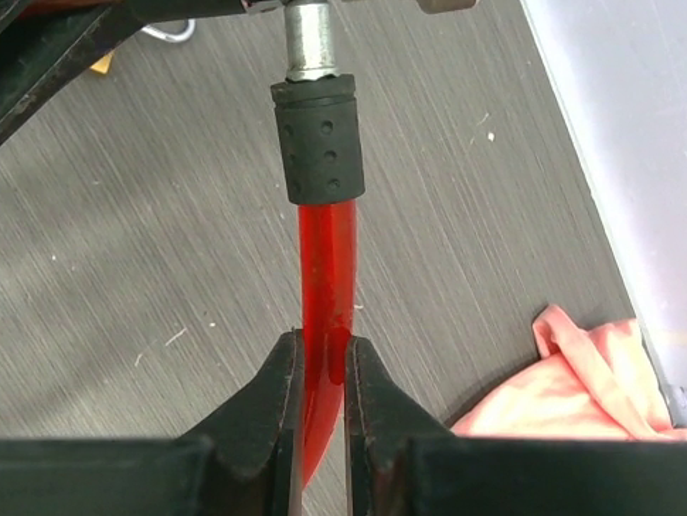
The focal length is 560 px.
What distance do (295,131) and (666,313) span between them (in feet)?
2.059

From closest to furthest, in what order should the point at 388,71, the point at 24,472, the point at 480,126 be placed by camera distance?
the point at 24,472 < the point at 388,71 < the point at 480,126

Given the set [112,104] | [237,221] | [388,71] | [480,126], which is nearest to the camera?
[112,104]

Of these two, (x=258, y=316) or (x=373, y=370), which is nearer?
(x=373, y=370)

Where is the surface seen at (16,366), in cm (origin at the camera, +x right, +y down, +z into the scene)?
(-18.3, 6.1, 30.4)

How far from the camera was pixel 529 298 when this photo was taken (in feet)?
1.706

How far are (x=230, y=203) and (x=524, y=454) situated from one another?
1.173 ft

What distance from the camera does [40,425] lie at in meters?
0.308

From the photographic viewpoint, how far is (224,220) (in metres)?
0.374

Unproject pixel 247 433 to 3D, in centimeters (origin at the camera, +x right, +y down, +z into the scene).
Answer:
(-1.4, 2.6, 8.0)

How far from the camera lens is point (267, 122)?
395 mm

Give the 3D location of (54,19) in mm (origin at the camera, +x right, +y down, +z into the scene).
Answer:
(-59, -49, 113)

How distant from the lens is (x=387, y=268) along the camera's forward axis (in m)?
0.440

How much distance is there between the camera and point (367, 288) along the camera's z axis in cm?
42.9

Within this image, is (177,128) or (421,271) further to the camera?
(421,271)

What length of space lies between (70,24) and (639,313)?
25.21 inches

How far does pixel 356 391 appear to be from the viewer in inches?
3.92

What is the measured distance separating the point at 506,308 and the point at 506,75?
0.709 ft

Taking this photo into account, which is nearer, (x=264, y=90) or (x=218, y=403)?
(x=218, y=403)

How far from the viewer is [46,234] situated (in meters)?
0.317

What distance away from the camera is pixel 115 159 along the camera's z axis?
1.118 feet

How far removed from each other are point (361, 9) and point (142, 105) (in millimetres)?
197

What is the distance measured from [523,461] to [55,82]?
0.123 metres
